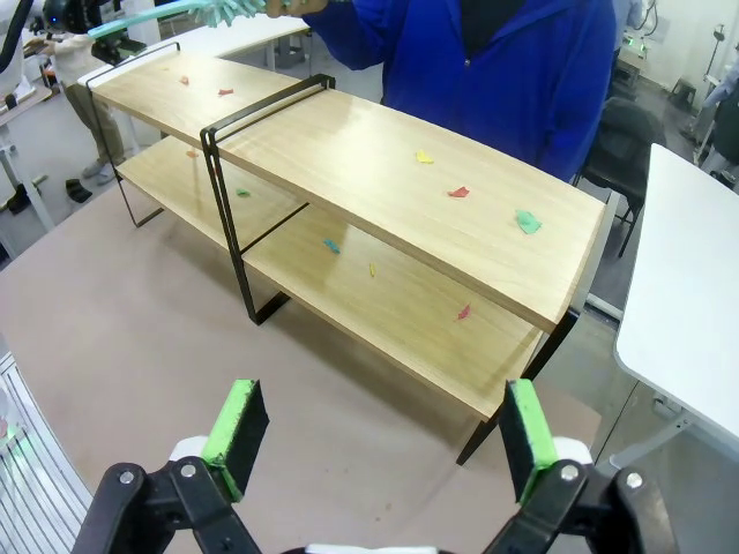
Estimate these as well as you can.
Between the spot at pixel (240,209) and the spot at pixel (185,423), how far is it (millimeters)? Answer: It comes to 344 millimeters.
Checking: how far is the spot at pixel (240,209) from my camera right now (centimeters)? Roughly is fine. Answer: The spot at pixel (240,209) sits about 64 centimeters away.
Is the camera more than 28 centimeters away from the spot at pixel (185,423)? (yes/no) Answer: Yes
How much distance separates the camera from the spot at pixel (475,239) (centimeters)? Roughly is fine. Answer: Its depth is about 35 centimeters.
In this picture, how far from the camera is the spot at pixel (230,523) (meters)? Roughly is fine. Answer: Roughly 0.08 meters from the viewpoint.
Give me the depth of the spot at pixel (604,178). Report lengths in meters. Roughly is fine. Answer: Depth: 2.00 meters.
